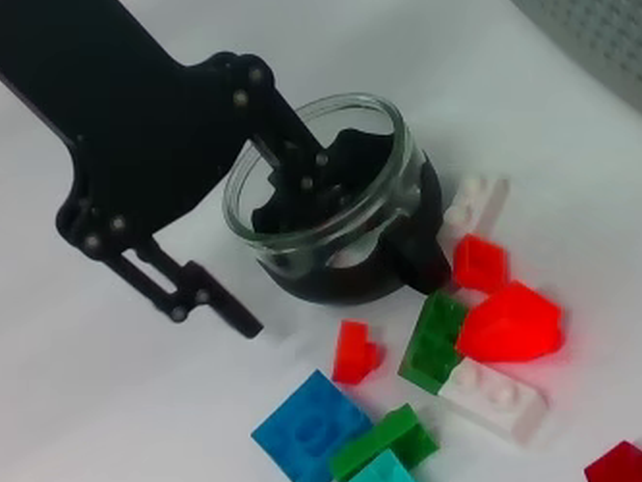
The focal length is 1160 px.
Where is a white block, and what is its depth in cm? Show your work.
Location: (484, 396)
Edge pixels: (450, 378), (540, 423)
Size in the image = sqrt((540 - 450)^2 + (423 - 378)^2) = 101 px
Actual size: about 3.3 cm
Depth = focal length * actual size / size in the image = 1160 * 3.3 / 101 = 37.9 cm
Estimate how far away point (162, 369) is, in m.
0.461
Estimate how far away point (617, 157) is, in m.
0.429
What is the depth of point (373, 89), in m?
0.533
